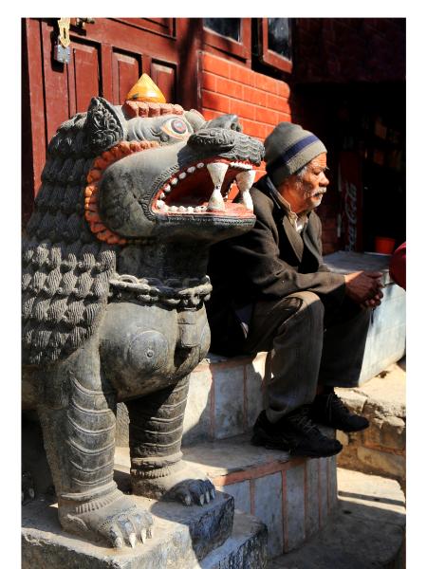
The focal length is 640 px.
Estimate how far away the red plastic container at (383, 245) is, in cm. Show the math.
Edges: (374, 245), (395, 245)
Actual span ≈ 22.0 cm
Span in the image = 395 − 374 = 21 px
Distance = focal length × actual span / span in the image = 640 × 22.0 / 21 = 670.5 cm
